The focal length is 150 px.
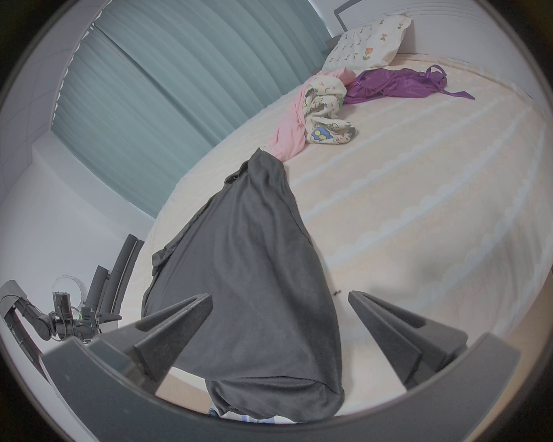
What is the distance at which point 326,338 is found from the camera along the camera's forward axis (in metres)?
0.107

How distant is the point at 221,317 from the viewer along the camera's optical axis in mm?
185

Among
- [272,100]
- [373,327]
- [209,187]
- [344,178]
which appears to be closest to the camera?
[373,327]

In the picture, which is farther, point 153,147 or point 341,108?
point 153,147

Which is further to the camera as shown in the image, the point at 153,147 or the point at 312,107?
the point at 153,147

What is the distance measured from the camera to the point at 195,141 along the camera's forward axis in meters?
1.401

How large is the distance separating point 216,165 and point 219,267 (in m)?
0.607

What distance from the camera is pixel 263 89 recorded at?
1.132 meters

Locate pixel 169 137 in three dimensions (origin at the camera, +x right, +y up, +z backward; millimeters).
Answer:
(-1182, 937, -1308)

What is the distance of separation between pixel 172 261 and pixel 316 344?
43.8 centimetres

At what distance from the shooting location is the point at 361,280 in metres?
0.127

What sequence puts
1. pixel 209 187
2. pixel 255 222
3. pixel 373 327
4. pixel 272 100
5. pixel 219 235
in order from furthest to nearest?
pixel 272 100 > pixel 209 187 > pixel 219 235 > pixel 255 222 > pixel 373 327

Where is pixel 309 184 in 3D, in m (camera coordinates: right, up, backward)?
(0.056, 0.060, -0.241)

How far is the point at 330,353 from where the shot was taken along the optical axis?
98 millimetres

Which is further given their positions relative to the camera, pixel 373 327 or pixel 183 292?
pixel 183 292

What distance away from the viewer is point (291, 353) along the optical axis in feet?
0.374

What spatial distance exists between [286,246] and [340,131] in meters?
0.238

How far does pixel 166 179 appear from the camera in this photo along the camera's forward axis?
66.60 inches

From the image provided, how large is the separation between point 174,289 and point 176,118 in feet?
5.589

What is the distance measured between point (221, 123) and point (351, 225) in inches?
65.86

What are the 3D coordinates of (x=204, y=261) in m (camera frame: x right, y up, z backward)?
(-0.148, -0.082, -0.285)

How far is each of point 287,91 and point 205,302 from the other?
5.588ft

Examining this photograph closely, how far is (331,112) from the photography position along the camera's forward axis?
274 millimetres
